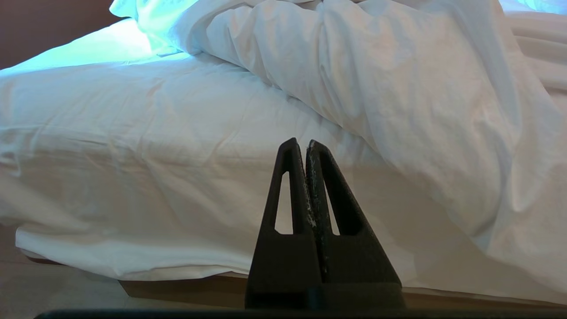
Under 900 mm from the camera, the spot at pixel (206, 122)? Yes or no?
Yes
From this vantage point, how far off is the sheet seen at (132, 133) (mm)? Just the number. If something is missing from the image, reply "N/A".
392
The spot at pixel (97, 250) closer than 400 mm to the lens? Yes or no?
No
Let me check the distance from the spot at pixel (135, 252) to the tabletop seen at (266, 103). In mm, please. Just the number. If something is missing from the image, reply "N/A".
N/A
